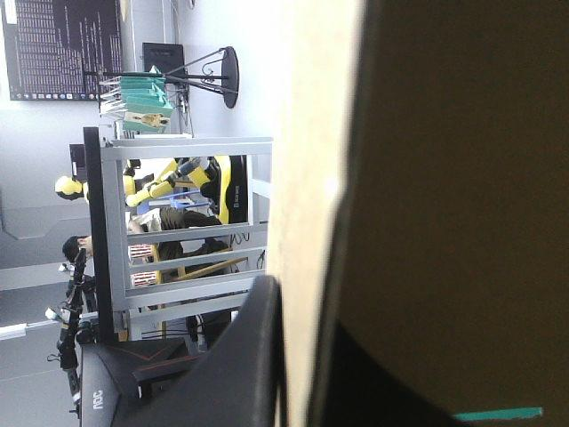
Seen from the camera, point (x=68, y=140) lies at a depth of five hundred ten centimetres.
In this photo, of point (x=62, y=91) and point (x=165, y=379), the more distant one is point (x=62, y=91).
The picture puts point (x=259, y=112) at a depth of three hundred twenty centimetres.
